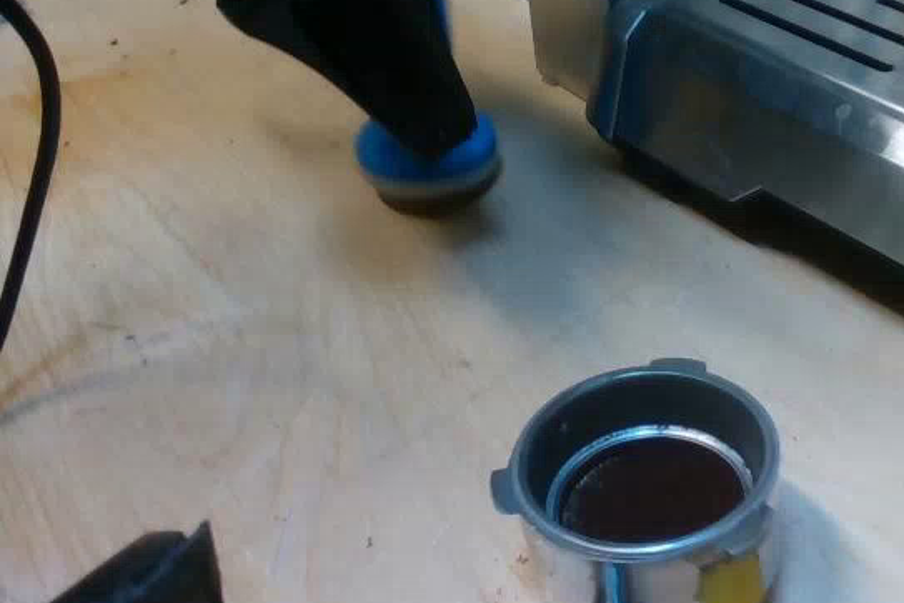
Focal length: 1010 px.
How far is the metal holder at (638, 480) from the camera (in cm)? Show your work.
Real size ≈ 5.3 cm
Edge pixels: (530, 547), (776, 547)
Size in pixels = 776 - 530 = 246 px
Depth = focal length · real size / size in pixels = 1010 · 5.3 / 246 = 21.8 cm
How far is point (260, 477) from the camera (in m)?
0.282
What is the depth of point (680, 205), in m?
0.349
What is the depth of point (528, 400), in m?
0.293
